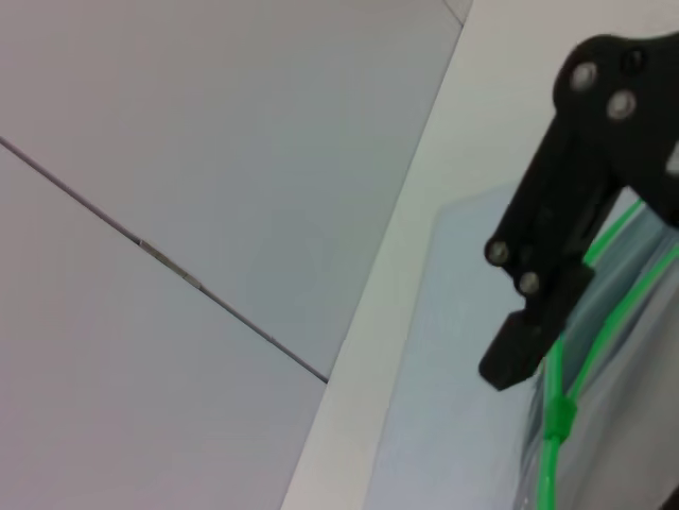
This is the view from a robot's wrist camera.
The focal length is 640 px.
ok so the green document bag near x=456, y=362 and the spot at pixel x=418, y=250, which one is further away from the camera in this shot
The spot at pixel x=418, y=250
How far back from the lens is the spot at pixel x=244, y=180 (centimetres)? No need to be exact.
44 cm
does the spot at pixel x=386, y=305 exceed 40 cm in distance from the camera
Yep
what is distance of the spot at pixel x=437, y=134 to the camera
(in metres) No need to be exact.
0.59 m
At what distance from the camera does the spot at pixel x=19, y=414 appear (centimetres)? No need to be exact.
32 cm
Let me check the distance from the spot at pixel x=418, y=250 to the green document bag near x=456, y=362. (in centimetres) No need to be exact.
12 cm
